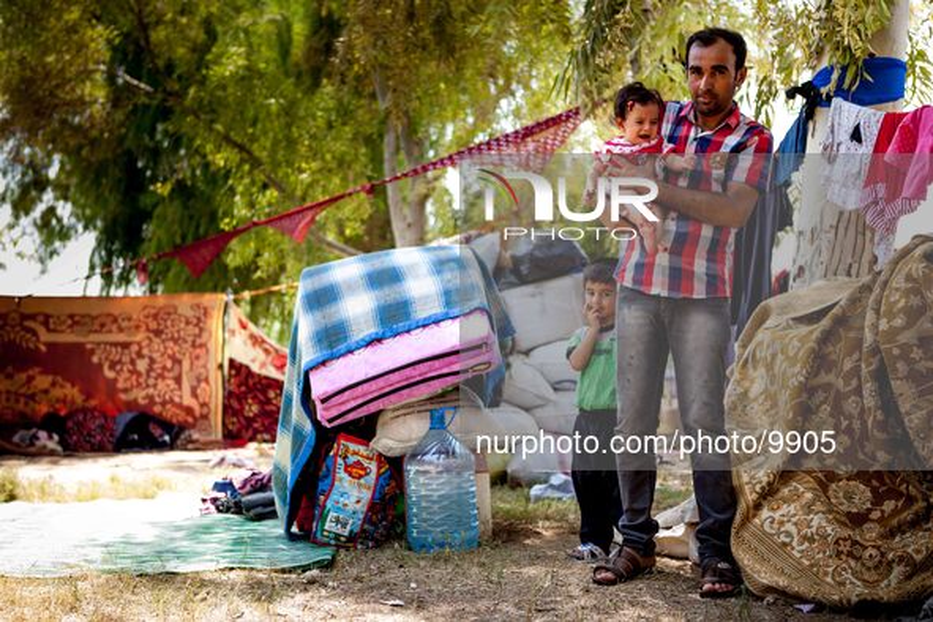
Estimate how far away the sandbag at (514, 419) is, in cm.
427.3
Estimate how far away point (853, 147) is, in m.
3.939
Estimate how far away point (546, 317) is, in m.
4.129
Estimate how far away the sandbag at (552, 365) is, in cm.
423.4
